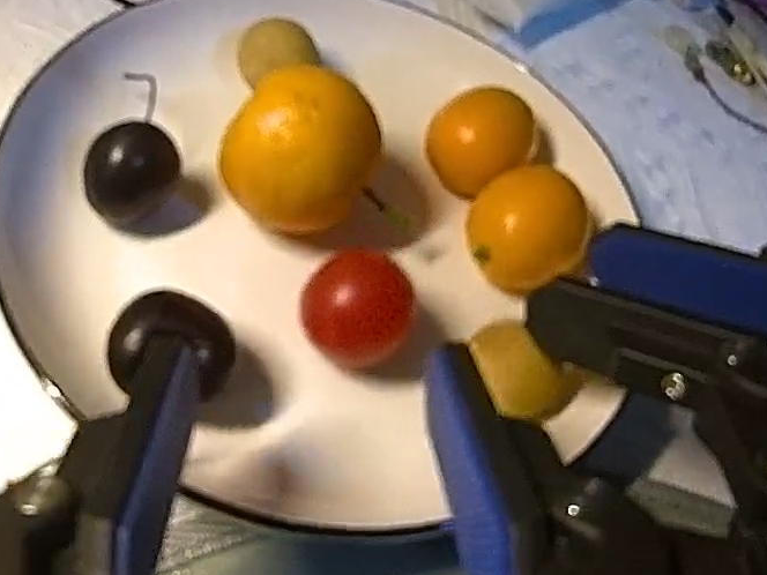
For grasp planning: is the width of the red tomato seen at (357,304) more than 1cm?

Yes

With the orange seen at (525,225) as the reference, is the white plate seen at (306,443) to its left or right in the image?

left

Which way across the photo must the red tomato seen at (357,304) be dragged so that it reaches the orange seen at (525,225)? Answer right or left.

right

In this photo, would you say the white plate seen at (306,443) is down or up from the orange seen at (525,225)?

down

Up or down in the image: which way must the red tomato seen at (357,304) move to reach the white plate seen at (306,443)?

down

